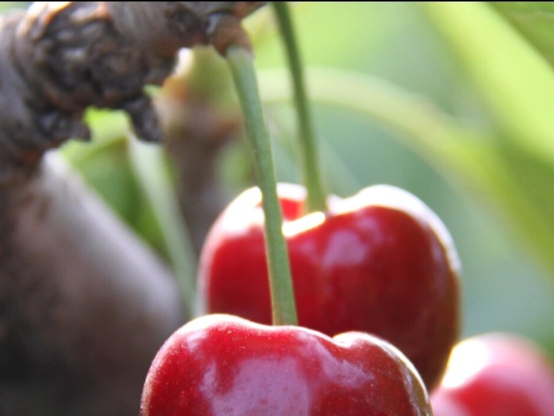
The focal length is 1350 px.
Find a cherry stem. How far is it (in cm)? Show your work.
Position in the image: (263, 182)
Edges: (241, 46), (288, 323)
Apparent span = sqrt((288 - 241)^2 + (323 - 46)^2) = 281 px
Actual span ≈ 2.5 cm
Depth = focal length * actual span / apparent span = 1350 * 2.5 / 281 = 12.0 cm
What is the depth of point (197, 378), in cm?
11.3
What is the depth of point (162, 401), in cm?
11.4
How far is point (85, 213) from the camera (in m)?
0.169
